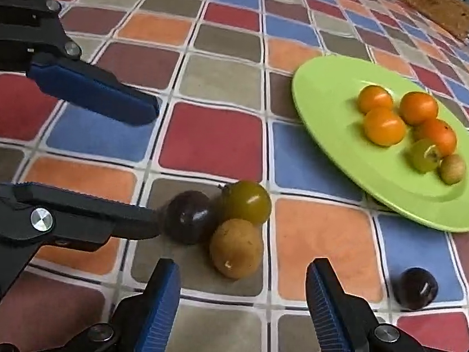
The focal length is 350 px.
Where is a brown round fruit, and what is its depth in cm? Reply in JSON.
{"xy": [236, 243], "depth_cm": 15.9}
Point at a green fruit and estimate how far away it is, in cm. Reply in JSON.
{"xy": [245, 201], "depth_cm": 18.0}
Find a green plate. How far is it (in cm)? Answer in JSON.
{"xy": [327, 86], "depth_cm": 31.2}
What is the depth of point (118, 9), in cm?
34.4
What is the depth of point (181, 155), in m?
0.222
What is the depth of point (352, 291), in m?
0.186
